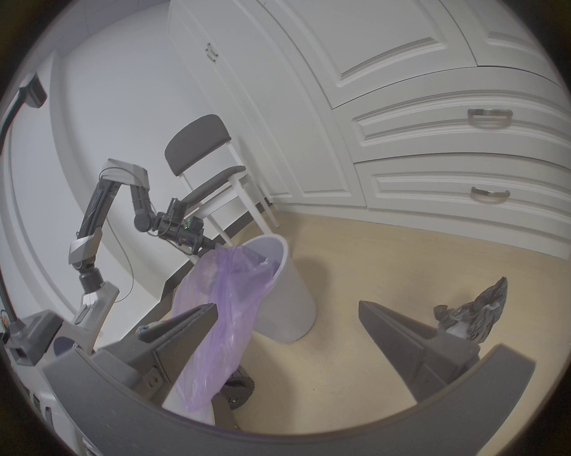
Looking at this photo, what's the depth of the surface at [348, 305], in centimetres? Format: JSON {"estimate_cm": 38.3}
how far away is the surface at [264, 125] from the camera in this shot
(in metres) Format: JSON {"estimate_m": 0.634}
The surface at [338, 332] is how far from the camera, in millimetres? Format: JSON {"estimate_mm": 335}
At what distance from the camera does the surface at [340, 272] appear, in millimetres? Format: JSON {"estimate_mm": 488}
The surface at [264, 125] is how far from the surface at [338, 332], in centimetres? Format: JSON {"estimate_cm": 83.6}
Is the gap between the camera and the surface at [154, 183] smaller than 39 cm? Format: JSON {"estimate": false}
